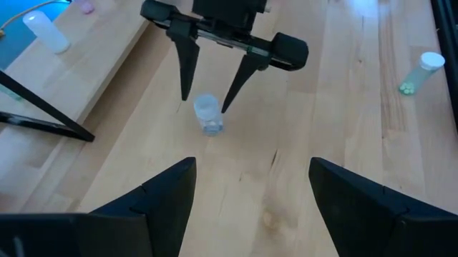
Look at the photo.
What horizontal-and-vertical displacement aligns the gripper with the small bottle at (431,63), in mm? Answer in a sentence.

The lateral and vertical move bringing the gripper in line with the small bottle at (431,63) is 249 millimeters right and 36 millimeters up.

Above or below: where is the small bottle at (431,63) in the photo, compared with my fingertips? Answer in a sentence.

In the photo, the small bottle at (431,63) is above the fingertips.

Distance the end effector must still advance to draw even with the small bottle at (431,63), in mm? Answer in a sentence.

The fingertips would draw even with the small bottle at (431,63) after a forward move of 213 millimeters.

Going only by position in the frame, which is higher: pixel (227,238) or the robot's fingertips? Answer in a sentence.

In the frame, the robot's fingertips appear higher than pixel (227,238).

